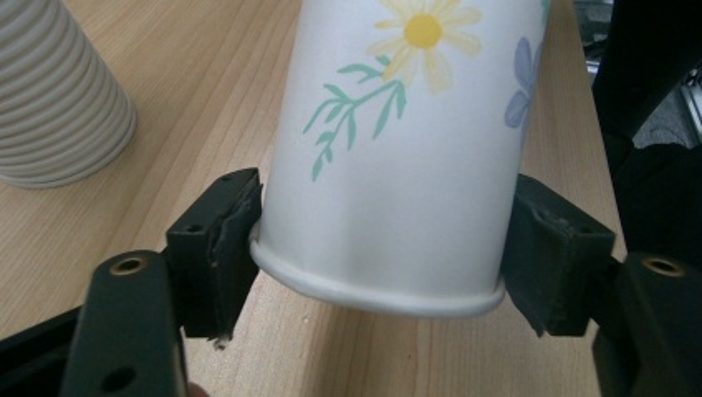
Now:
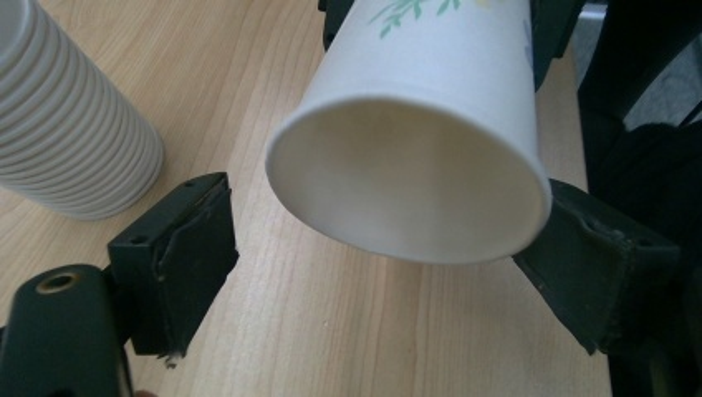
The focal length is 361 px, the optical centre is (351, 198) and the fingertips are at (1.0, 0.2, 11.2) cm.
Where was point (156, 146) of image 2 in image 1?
[128, 116]
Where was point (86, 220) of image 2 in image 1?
[31, 189]
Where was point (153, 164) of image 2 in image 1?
[120, 134]
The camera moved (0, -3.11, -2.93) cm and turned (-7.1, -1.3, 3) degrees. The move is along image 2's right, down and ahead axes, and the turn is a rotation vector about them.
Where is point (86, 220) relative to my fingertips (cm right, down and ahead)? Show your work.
Same point in image 1: (31, 189)
Lens distortion: small
With the camera's turn undone = (31, 189) rotated by (7.1, 1.3, -3) degrees = (42, 161)
Disparity in y = 161 - 220 = -59 px
Pixels from centre = 161 - 198 = -37 px
Depth = (focal length * move down - pixels from centre * move ahead) / disparity = (361 * (-3.11) - (-37) * (-2.93)) / (-59) = (-1122.71 - 108.41) / (-59) = -1231.12 / (-59) = 20.9 cm
Right of the camera = (x - centre x) * depth / focal length = (86 - 351) * 20.9 / 361 = -15.3 cm
Down from the camera = (y - centre y) * depth / focal length = (220 - 198) * 20.9 / 361 = 1.3 cm
Offset = (right, down, depth) - fingertips = (-15.3, 1.3, 20.9) - (1.0, 0.2, 11.2) = (-16.3, 1.1, 9.7) cm
Between the fingers? no
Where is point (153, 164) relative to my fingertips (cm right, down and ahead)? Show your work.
Same point in image 1: (120, 134)
Lens distortion: small
With the camera's turn undone = (120, 134) rotated by (7.1, 1.3, -3) degrees = (121, 100)
Disparity in y = 100 - 164 = -64 px
Pixels from centre = 100 - 198 = -98 px
Depth = (focal length * move down - pixels from centre * move ahead) / disparity = (361 * (-3.11) - (-98) * (-2.93)) / (-64) = (-1122.71 - 287.14) / (-64) = -1409.85 / (-64) = 22.0 cm
Right of the camera = (x - centre x) * depth / focal length = (153 - 351) * 22.0 / 361 = -12.1 cm
Down from the camera = (y - centre y) * depth / focal length = (164 - 198) * 22.0 / 361 = -2.1 cm
Offset = (right, down, depth) - fingertips = (-12.1, -2.1, 22.0) - (1.0, 0.2, 11.2) = (-13.1, -2.3, 10.8) cm
Between the fingers? no
